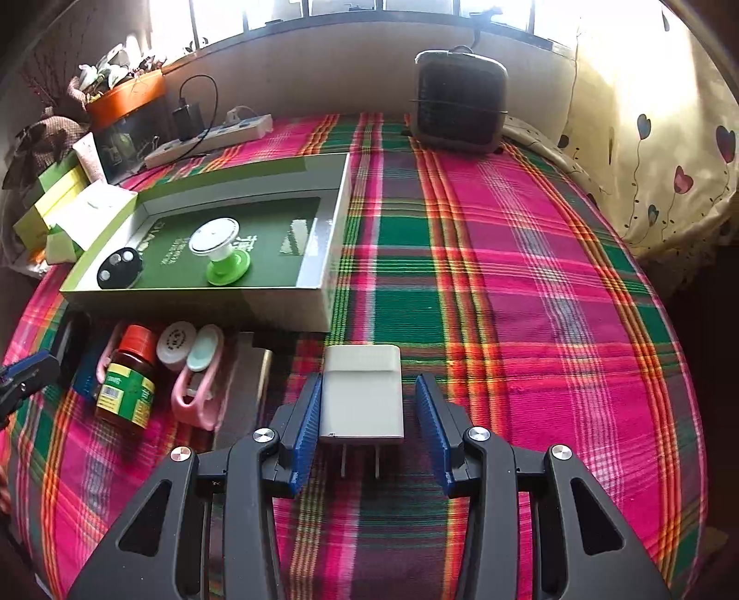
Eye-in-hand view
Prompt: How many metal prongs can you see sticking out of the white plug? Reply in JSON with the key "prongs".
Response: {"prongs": 2}

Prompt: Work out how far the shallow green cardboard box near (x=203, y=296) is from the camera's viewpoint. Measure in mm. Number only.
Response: 126

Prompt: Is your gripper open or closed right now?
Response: It is open

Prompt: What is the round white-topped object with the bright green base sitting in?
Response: The shallow green and white box

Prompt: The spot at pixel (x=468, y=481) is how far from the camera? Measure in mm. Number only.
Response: 64

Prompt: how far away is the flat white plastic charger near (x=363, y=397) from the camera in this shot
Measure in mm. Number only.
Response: 107

